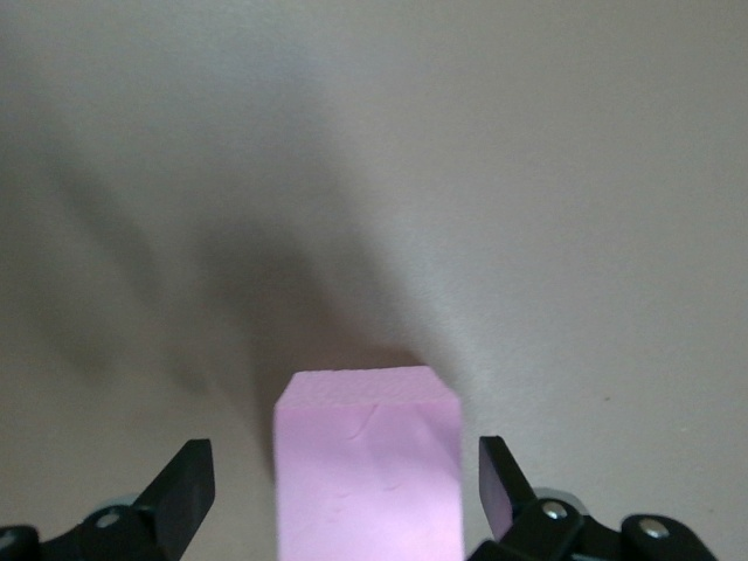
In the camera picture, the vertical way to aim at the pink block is up.
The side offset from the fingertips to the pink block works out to 0.8 centimetres right.
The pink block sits 14.1 centimetres from the camera.
